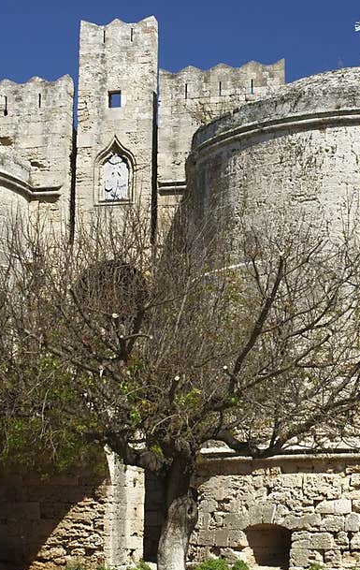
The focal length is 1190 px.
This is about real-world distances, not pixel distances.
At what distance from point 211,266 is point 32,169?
438 inches

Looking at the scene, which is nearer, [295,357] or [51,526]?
[295,357]

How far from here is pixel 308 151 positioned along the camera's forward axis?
76.6 feet

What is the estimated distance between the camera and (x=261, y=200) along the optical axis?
77.8ft

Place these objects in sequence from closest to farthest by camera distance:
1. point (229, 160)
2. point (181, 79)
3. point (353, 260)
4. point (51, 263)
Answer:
point (51, 263) → point (353, 260) → point (229, 160) → point (181, 79)

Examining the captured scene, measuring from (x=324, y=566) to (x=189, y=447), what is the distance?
756 cm

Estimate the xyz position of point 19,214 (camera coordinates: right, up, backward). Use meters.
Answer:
(-3.54, 1.54, -26.74)

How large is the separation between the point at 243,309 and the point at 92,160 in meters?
11.8

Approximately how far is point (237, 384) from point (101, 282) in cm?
268

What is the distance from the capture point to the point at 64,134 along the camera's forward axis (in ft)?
98.9

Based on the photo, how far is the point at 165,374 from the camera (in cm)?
1454

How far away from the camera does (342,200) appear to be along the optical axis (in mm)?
22737

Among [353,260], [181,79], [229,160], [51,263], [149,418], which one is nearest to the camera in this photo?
[149,418]

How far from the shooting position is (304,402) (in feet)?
48.2

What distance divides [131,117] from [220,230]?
6.72m

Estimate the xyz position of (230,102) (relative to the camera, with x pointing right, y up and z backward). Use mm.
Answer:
(1257, 4502, -29730)

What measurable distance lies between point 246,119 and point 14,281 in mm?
8305

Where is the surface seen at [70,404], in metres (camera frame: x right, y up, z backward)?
(-1.33, -1.46, -14.62)

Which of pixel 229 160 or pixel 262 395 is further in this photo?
pixel 229 160

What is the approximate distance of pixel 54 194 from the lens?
2975cm

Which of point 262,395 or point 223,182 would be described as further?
point 223,182

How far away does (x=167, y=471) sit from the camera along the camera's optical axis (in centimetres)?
1500

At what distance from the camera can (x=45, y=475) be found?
21440 mm
